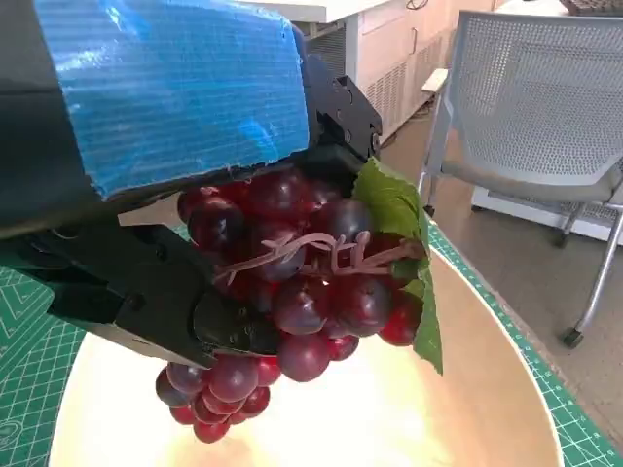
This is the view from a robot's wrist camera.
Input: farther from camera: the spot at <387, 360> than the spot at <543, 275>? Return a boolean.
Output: False
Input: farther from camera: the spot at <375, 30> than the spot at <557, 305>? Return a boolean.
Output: True
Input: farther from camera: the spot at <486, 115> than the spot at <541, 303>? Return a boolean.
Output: False
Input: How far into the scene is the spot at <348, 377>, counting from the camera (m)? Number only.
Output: 0.25
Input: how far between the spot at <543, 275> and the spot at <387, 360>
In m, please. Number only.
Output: 1.33
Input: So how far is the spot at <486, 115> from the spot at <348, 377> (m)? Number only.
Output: 0.83
